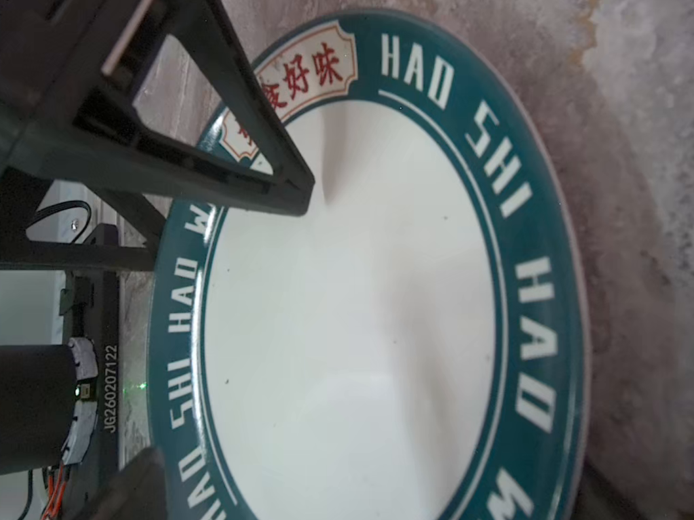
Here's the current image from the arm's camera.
pixel (x=516, y=24) camera range	11.6cm
pixel (x=486, y=314) depth from viewpoint	10.5cm
camera depth of pixel (x=68, y=63)	8.5cm
